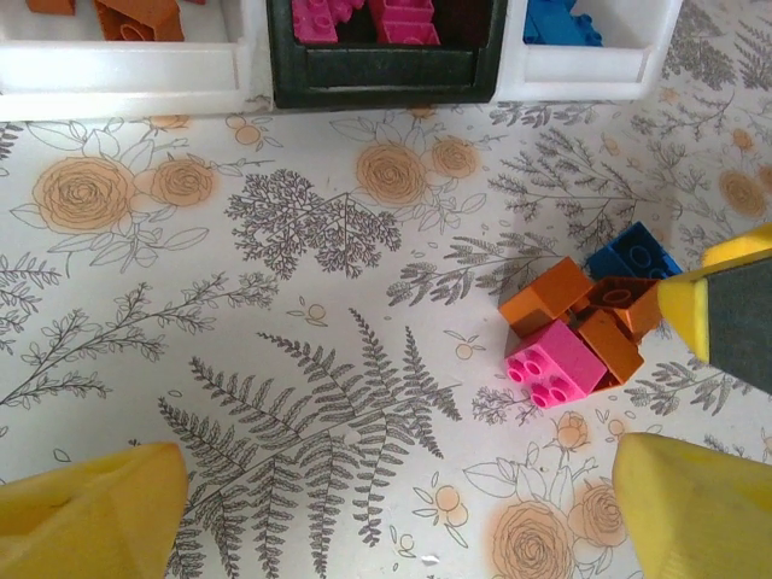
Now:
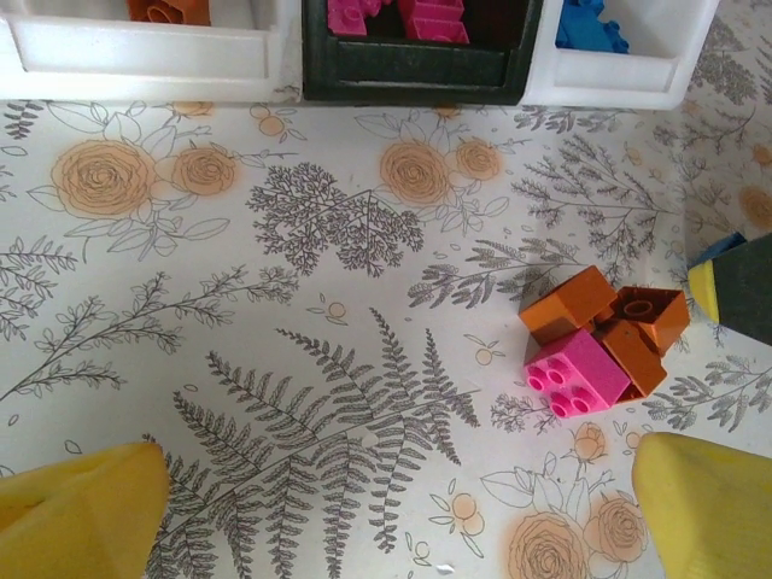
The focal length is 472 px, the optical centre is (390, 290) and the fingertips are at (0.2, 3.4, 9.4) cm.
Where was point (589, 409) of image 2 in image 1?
[566, 398]
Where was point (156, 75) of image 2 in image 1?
[130, 92]
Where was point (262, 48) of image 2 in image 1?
[231, 60]
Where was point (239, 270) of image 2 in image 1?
[219, 277]
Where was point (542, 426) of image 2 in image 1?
[523, 417]
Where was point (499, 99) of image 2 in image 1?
[471, 97]
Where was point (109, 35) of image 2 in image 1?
[82, 56]
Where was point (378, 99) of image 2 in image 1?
[351, 103]
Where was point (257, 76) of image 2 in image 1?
[229, 88]
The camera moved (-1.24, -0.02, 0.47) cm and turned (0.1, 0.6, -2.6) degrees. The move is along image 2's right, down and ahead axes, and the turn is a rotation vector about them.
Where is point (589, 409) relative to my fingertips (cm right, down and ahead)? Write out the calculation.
Match in image 1: (566, 398)
Lens distortion: small
Without the rotation = (566, 398) rotated by (-0.1, -0.6, 2.6) degrees = (555, 406)
Shift in x = 555 - 589 = -34 px
Pixels from centre = 555 - 390 = 165 px
Depth = (focal length × move right - pixels from centre × move ahead) / shift = (472 × (-1.24) - 165 × 0.47) / (-34) = (-585.28 - 77.55) / (-34) = -662.83 / (-34) = 19.5 cm
Right of the camera = (x - centre x) × depth / focal length = (589 - 390) × 19.5 / 472 = 8.2 cm
Down from the camera = (y - centre y) × depth / focal length = (409 - 290) × 19.5 / 472 = 4.9 cm
Offset = (right, down, depth) - fingertips = (8.2, 4.9, 19.5) - (0.2, 3.4, 9.4) = (8.0, 1.5, 10.1) cm
Between the fingers? no
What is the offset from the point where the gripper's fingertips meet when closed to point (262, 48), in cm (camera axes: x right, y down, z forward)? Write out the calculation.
Match in image 1: (231, 60)
Lens distortion: small
Without the rotation = (231, 60) rotated by (-0.1, -0.6, 2.6) degrees = (236, 53)
Shift in x = 236 - 262 = -26 px
Pixels from centre = 236 - 390 = -154 px
Depth = (focal length × move right - pixels from centre × move ahead) / shift = (472 × (-1.24) - (-154) × 0.47) / (-26) = (-585.28 - (-72.38)) / (-26) = -512.9 / (-26) = 19.7 cm
Right of the camera = (x - centre x) × depth / focal length = (262 - 390) × 19.7 / 472 = -5.3 cm
Down from the camera = (y - centre y) × depth / focal length = (48 - 290) × 19.7 / 472 = -10.1 cm
Offset = (right, down, depth) - fingertips = (-5.3, -10.1, 19.7) - (0.2, 3.4, 9.4) = (-5.5, -13.5, 10.3) cm
Between the fingers? no
